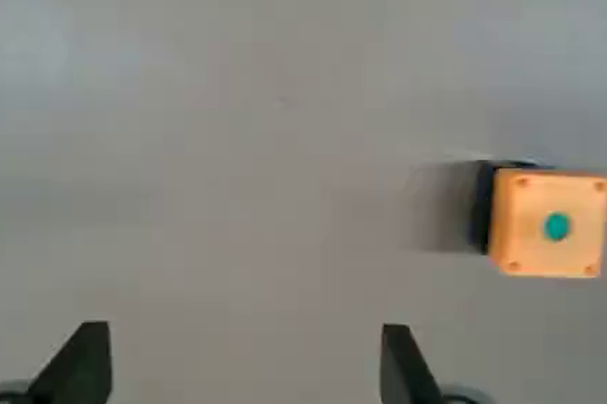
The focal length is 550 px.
<question>gripper to the round green button at pixel (557,227): go left or go right? Tell me briefly.</question>
<answer>Relative to the gripper, the round green button at pixel (557,227) is on the right.</answer>
